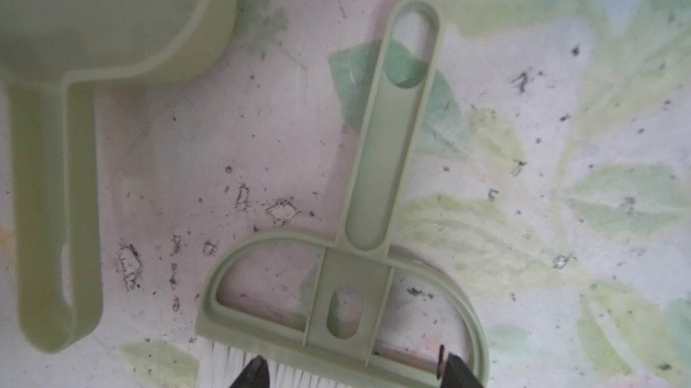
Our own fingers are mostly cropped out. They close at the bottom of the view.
What is the remaining forward travel for the fingers to reach the brush seen at (x=385, y=147)?
a. 43.3 centimeters
b. 9.2 centimeters
c. 20.0 centimeters
d. 4.3 centimeters
Answer: d
Need the left-right offset of the brush seen at (x=385, y=147) wrt the fingertips.
Answer: 1.1 centimeters right.
